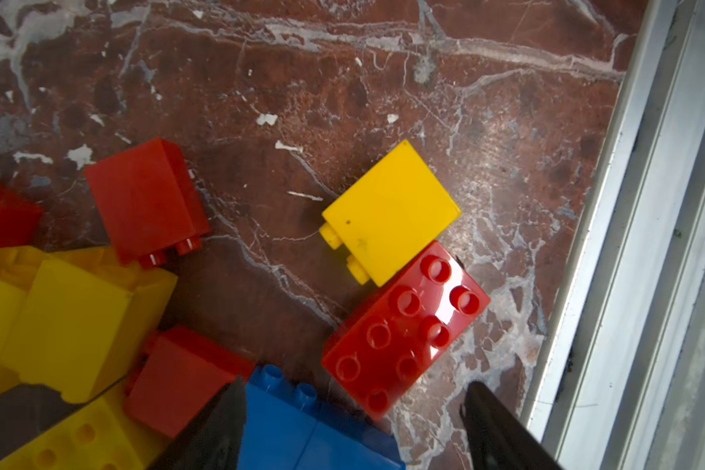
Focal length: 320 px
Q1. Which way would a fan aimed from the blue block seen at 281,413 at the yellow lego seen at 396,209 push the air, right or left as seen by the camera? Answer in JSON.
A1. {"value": "right"}

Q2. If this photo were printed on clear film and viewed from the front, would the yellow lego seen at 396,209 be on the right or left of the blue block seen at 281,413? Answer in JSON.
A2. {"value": "right"}

